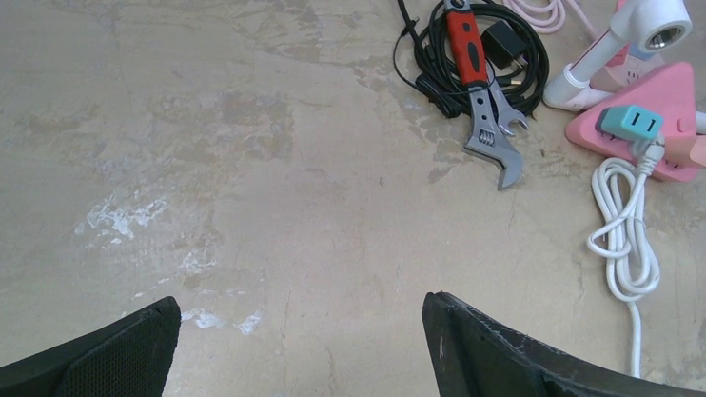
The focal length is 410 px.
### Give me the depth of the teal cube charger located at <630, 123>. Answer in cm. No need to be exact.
41 cm

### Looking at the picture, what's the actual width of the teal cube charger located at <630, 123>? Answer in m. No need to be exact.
0.04 m

